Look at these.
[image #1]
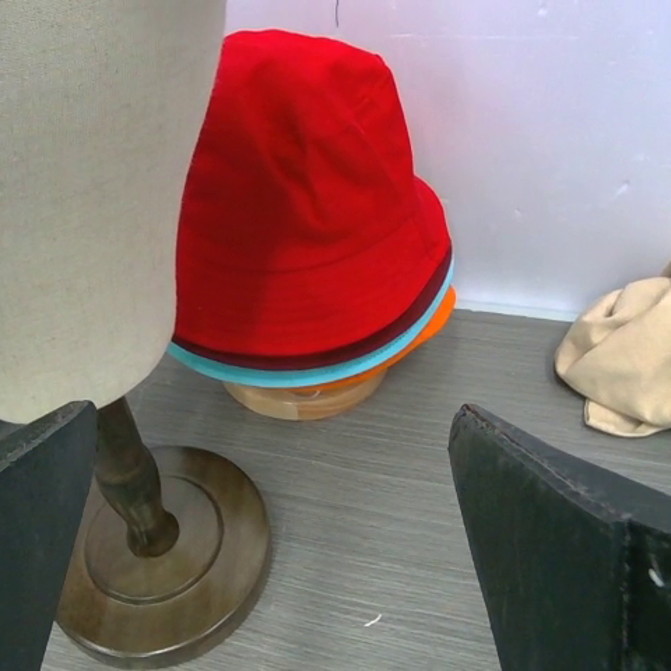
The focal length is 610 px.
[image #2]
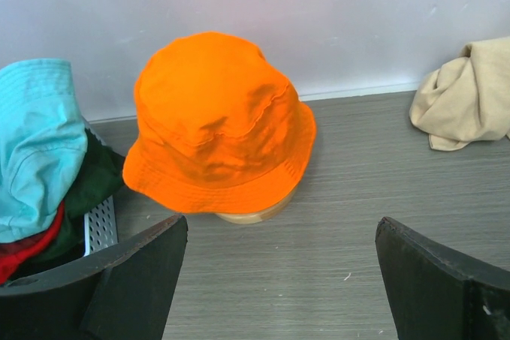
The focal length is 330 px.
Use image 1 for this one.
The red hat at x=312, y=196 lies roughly 8.7 inches from the fingertips.
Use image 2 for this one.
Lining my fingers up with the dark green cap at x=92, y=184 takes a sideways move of 9.9 inches left.
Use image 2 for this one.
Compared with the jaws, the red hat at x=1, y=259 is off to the left.
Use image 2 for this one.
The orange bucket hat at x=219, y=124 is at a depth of 12.1 inches.
